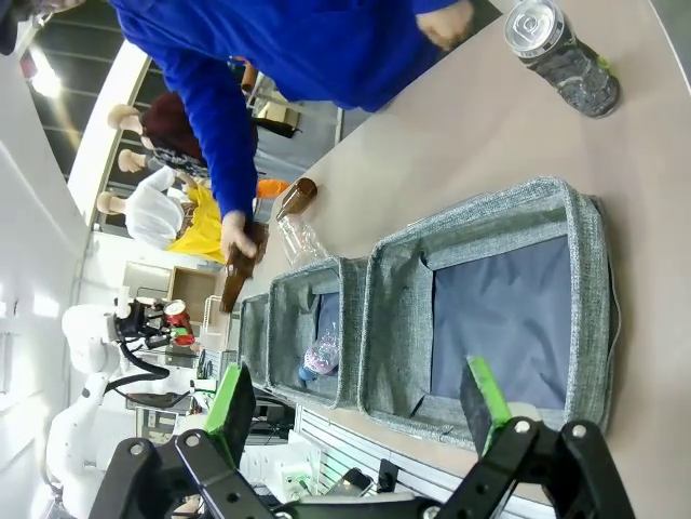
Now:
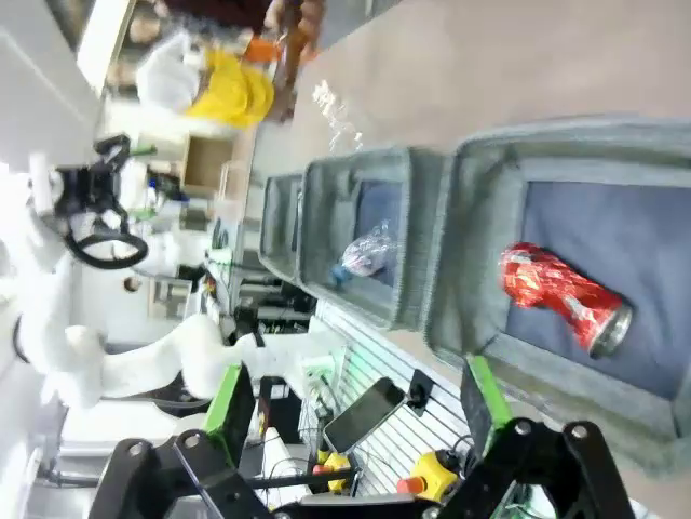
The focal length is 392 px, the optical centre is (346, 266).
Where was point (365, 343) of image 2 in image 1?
[338, 446]
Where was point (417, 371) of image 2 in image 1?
[383, 461]
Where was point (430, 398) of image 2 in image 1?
[397, 482]
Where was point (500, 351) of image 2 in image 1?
[427, 410]
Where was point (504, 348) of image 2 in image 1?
[430, 406]
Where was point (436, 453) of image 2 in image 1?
out of view
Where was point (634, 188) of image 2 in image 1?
[510, 254]
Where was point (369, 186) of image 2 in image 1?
[325, 298]
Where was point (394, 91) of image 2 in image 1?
[341, 216]
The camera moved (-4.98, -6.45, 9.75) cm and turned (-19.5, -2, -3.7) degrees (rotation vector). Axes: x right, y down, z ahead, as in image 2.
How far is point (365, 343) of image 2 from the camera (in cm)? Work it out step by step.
Match in image 1: (338, 446)
Lens distortion: too large to triangulate
Depth by eye ≈ 90.0 cm
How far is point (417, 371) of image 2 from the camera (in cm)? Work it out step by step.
Match in image 1: (383, 461)
Lens distortion: too large to triangulate
Depth by eye ≈ 72.6 cm
